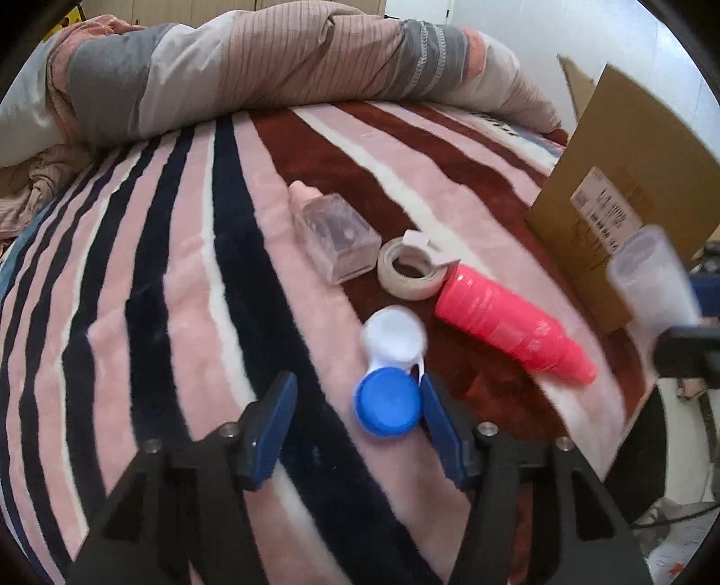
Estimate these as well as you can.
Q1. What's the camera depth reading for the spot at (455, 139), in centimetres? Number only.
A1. 32.1

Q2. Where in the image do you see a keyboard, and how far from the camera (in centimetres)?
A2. No keyboard in view

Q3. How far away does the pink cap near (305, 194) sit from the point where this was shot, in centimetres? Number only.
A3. 17.5

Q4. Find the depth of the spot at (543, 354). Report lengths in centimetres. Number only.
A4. 12.2

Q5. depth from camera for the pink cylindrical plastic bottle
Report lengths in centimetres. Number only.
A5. 12.5

